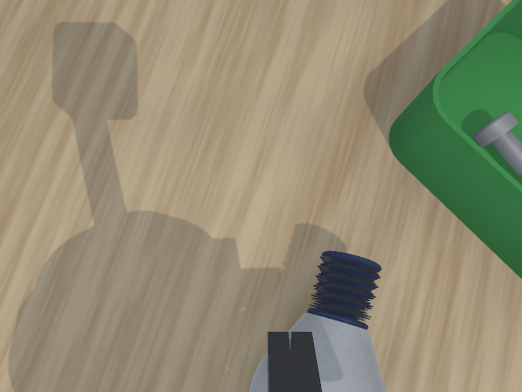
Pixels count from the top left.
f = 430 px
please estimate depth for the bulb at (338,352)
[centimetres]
15.2

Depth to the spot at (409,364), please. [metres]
0.196

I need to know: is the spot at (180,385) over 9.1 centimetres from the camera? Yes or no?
yes

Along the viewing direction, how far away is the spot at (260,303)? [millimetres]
198

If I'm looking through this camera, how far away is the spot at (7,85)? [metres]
0.214

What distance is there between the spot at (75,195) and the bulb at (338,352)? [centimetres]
13.7

